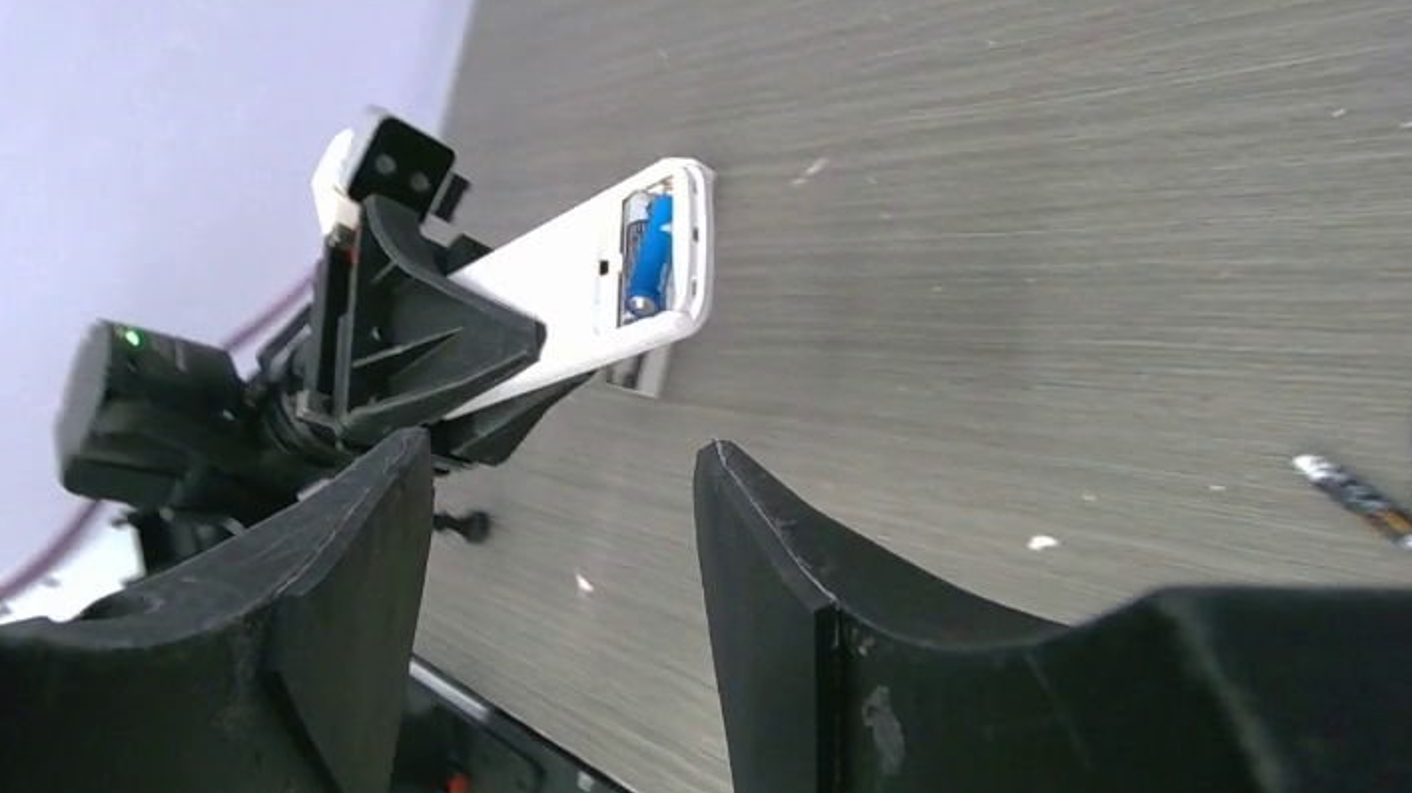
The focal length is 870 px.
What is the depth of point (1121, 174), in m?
0.380
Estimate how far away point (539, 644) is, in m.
0.577
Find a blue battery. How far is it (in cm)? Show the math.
Location: (647, 279)
Opposite edges: (640, 314), (666, 194)
Span in pixels = √((666 - 640)² + (314 - 194)²) = 123 px
Physical span ≈ 3.6 cm
Distance from the camera = focal length × physical span / span in pixels = 870 × 3.6 / 123 = 25.5 cm
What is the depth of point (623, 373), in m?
0.543
